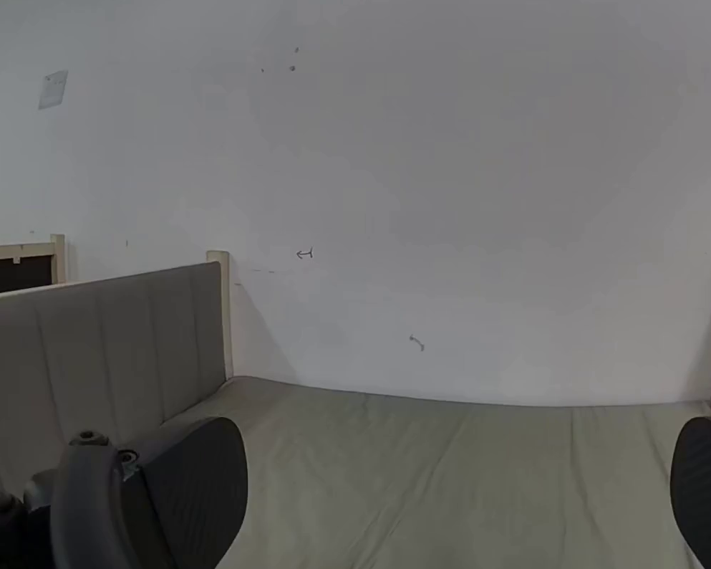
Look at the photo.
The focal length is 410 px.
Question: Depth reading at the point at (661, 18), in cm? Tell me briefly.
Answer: The camera depth at the point at (661, 18) is 76.1 cm.

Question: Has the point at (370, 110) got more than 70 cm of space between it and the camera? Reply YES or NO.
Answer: YES.

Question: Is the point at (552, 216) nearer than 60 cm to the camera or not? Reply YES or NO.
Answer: NO.

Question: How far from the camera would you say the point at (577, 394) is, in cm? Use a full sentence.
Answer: In this image, the depth of the point at (577, 394) is roughly 101.1 cm.

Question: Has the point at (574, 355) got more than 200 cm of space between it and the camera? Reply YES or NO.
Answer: NO.

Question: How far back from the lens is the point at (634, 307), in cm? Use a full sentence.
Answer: Measured from the camera, the point at (634, 307) is 93.3 cm away.

